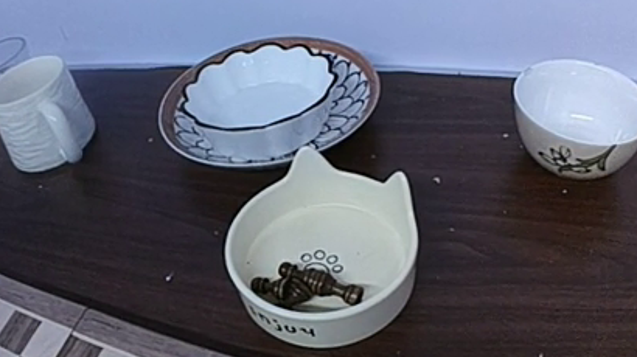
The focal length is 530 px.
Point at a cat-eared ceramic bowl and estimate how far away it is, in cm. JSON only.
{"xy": [375, 308], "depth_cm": 30.3}
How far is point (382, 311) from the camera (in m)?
0.31
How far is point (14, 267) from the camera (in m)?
0.39
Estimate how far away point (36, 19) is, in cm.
65.1
